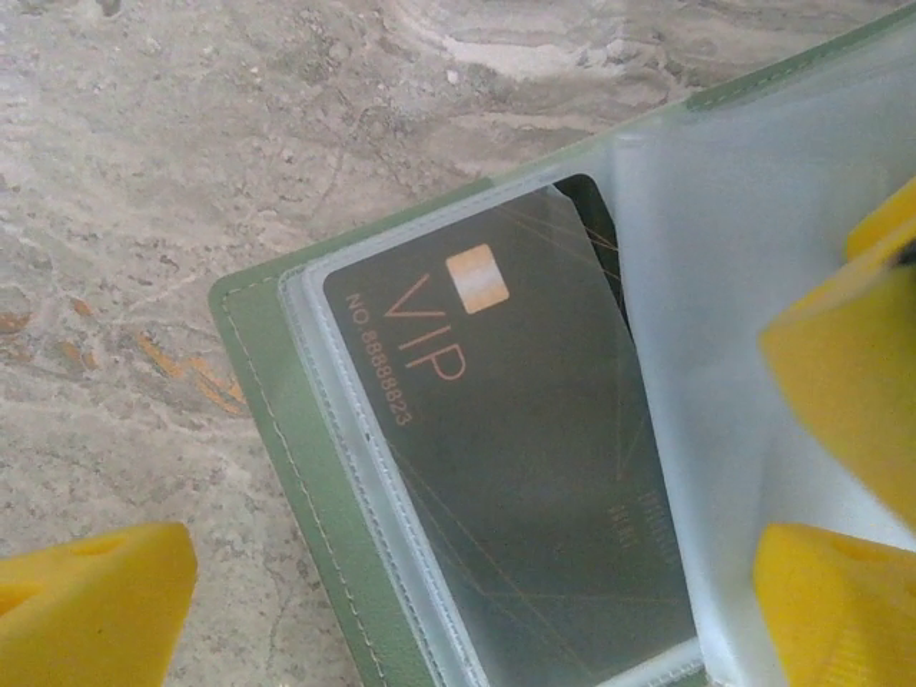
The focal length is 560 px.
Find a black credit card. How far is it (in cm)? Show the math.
Pixel: (484, 332)
Edges: (413, 498), (646, 403)
Apparent span = √((646 - 413)² + (498 - 403)²) = 252 px
Real span ≈ 4.5 cm
Distance from the camera = focal length · real span / apparent span = 560 · 4.5 / 252 = 10.0 cm
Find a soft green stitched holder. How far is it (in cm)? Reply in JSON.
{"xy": [736, 189], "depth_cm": 10.6}
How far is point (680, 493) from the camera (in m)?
0.10
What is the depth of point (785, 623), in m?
0.09
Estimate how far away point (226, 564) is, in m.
0.11
